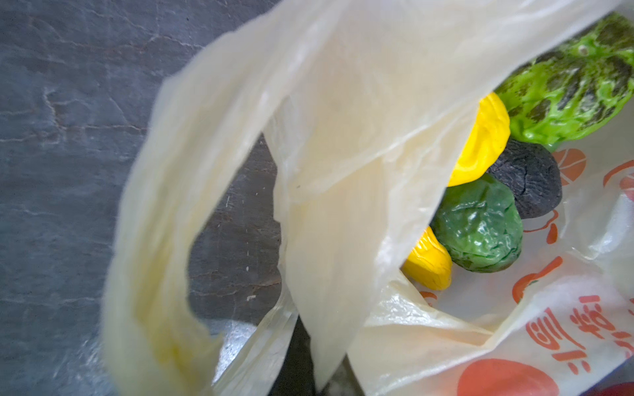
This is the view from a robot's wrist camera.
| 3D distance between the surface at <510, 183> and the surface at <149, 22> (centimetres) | 23.2 |
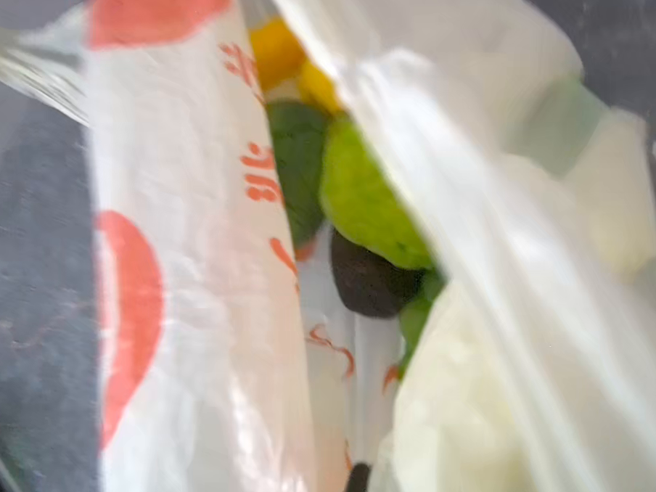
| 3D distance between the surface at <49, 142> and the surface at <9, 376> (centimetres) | 21.3 |
